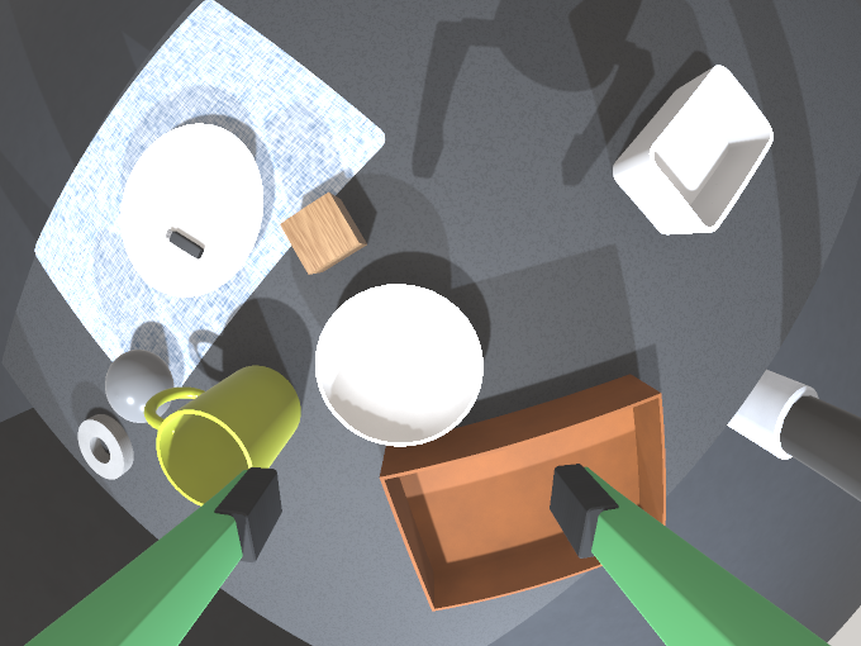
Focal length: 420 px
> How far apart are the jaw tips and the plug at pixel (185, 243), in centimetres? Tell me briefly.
Measured at the fingertips, my distance to the plug at pixel (185, 243) is 30.4cm.
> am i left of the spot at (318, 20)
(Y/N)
N.
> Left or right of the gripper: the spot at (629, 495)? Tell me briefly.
Horizontally, the spot at (629, 495) is offset from the gripper to the right.
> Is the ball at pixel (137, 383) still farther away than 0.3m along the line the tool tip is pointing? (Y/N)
N.
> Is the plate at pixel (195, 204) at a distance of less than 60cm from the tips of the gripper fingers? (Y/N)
Y.
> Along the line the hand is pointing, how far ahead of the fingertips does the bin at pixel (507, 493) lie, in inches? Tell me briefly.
The along-axis distance from the fingertips to the bin at pixel (507, 493) works out to 8.9in.
